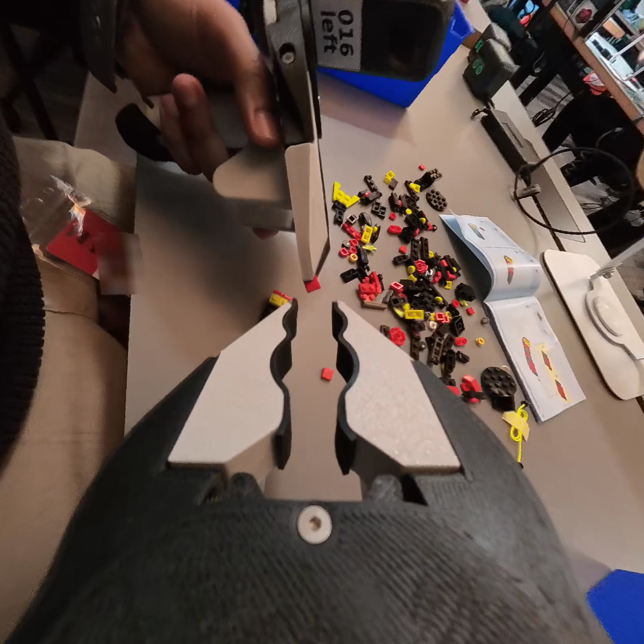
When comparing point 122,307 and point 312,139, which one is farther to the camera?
point 122,307

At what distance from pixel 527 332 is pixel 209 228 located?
0.357 m

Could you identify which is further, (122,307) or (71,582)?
(122,307)

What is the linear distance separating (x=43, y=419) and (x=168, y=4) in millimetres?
239

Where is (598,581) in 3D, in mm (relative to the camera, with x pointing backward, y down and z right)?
(-245, 223, 237)

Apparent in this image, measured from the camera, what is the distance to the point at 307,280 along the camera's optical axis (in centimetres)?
15.6

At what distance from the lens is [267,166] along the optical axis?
5.93 inches

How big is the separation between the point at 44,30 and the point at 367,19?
7.82 inches

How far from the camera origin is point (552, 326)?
37.3 centimetres

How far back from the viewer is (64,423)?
16.8 cm

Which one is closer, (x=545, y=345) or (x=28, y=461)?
(x=28, y=461)

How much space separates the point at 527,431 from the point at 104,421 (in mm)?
354

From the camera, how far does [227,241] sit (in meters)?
0.221

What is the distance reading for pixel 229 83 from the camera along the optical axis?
15.7cm

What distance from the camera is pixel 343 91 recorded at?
37.6cm

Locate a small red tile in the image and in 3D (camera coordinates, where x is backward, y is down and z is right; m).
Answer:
[327, 373], at (-0.210, 0.038, 0.004)

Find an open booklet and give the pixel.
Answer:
[520, 305]

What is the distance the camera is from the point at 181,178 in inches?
8.85

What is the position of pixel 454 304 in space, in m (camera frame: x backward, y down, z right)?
(-0.302, -0.018, 0.138)

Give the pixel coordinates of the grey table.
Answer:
(204, 224)
